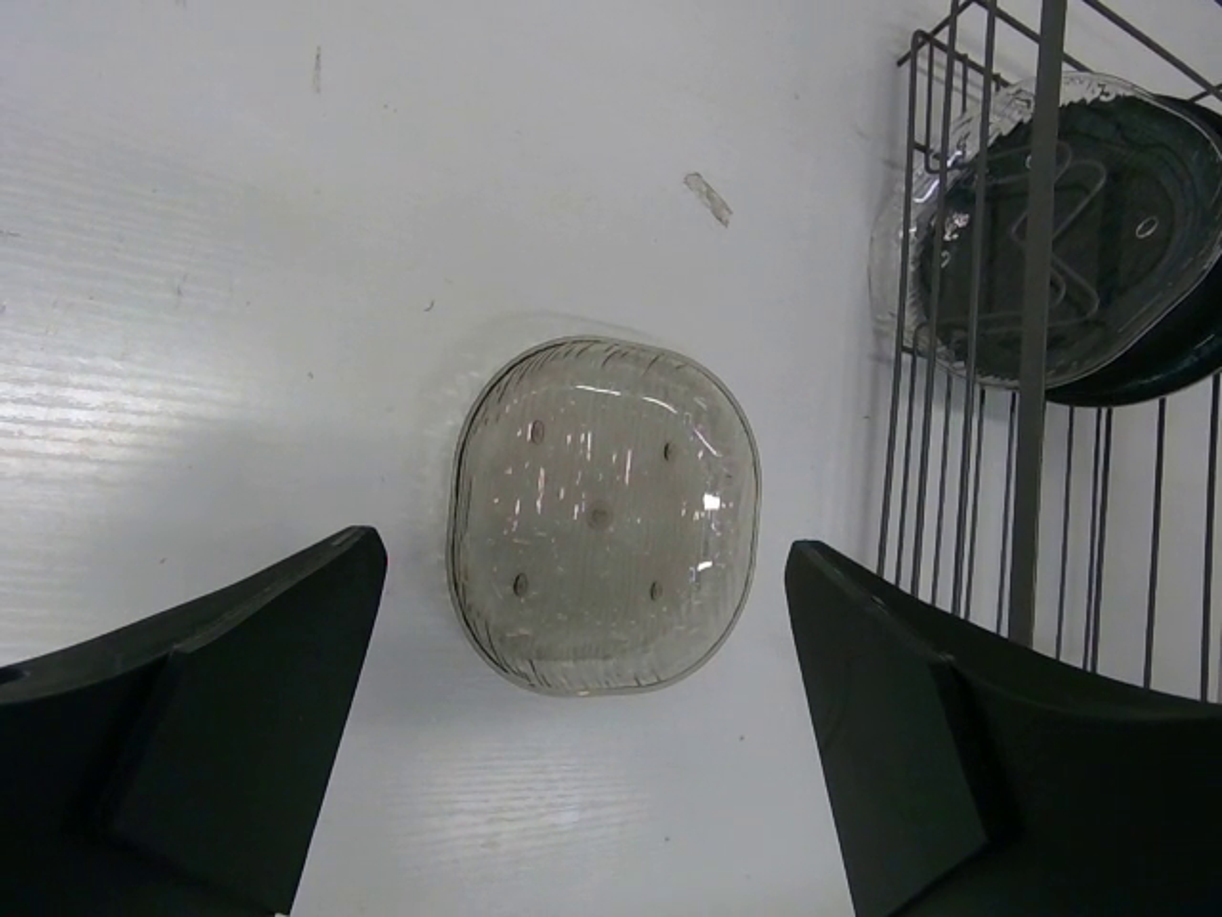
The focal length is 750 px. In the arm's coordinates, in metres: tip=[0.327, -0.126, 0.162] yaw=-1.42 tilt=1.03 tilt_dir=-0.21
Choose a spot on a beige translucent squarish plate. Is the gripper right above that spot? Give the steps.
Beige translucent squarish plate: pixel (604, 514)
Where the gripper would land: (388, 525)
Gap right in the image ≈ 0.091 m
Gap up in the image ≈ 0.004 m
Image right, in the arm's axes = (cos(yaw), sin(yaw)) = (cos(-1.42), sin(-1.42)) = (0.150, -0.989)
Image up, in the arm's axes = (-sin(yaw), cos(yaw)) = (0.989, 0.150)
Move = gap right × image right + gap up × image up = 0.091 × (0.150, -0.989) + 0.004 × (0.989, 0.150) = (0.018, -0.089) m
Goal = tip + move = (0.327, -0.126) + (0.018, -0.089) = (0.345, -0.215) m
Length of the move = √(0.018² + (-0.089)²) = 0.091 m
Lined up (within 0.02 m)? 0.091 ≥ 0.02, so no
